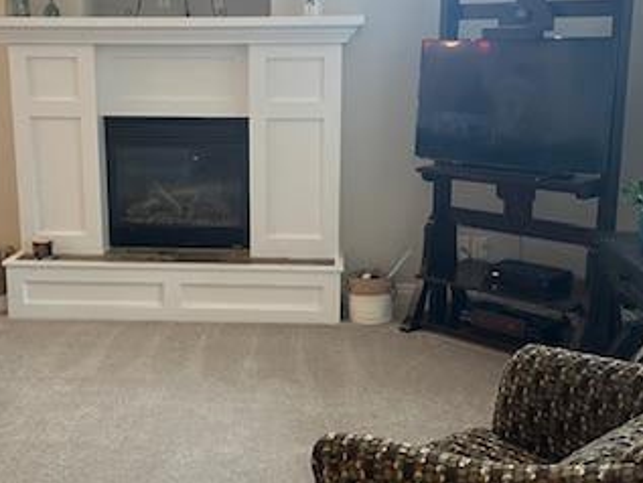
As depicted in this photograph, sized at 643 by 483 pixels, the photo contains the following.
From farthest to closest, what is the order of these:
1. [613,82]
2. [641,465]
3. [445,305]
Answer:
[445,305], [613,82], [641,465]

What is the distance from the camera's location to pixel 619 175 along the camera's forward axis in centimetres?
409

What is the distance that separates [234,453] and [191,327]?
53.8 inches

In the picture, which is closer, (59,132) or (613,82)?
(613,82)

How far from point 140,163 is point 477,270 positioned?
1.82 meters

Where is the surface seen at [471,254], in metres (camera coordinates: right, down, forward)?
(0.79, 0.07, 4.68)

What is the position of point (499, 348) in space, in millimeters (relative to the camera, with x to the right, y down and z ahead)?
(813, 487, 4077)

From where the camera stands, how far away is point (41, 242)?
4.44 m

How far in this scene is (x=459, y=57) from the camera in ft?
13.3

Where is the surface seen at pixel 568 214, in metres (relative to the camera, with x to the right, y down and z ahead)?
(1.26, -0.14, 4.55)

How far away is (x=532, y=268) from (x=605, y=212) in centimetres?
46

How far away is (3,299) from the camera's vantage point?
14.7ft

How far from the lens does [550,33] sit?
162 inches

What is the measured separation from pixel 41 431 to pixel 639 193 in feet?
7.55

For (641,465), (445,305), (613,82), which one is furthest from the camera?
(445,305)

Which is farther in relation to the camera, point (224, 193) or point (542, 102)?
point (224, 193)

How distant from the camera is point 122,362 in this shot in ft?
12.6

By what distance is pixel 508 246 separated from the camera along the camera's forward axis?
4.64 meters

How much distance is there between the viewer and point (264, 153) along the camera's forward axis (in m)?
4.37

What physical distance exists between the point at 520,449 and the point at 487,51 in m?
2.28

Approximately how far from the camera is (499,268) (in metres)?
4.18

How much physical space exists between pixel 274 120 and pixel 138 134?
746 millimetres
